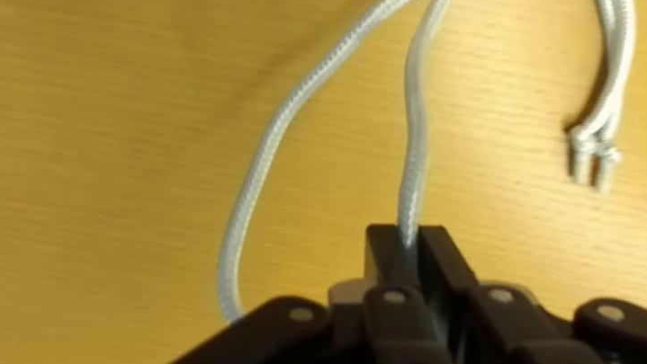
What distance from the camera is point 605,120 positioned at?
0.313 m

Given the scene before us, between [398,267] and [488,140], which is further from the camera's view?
[488,140]

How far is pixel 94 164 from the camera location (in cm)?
33.8

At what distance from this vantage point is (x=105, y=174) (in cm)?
34.1

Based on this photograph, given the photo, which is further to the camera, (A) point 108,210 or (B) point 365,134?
(A) point 108,210

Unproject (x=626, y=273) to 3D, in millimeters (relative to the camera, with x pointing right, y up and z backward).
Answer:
(158, -48, -355)

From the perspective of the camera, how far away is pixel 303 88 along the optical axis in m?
0.309

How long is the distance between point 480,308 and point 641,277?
0.877 ft

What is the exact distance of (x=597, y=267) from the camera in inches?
13.95

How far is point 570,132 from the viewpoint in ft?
1.045

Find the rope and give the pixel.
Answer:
[417,114]

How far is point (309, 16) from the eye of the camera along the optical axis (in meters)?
0.299

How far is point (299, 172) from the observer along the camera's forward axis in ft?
1.102

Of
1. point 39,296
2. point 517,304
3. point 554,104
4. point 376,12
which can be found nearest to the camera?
point 517,304

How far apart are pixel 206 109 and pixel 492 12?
0.140 meters

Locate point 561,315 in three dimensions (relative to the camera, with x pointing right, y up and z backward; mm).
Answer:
(130, -73, -369)

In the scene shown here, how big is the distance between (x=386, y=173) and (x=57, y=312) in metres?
0.214

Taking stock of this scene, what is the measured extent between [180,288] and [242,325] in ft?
0.880
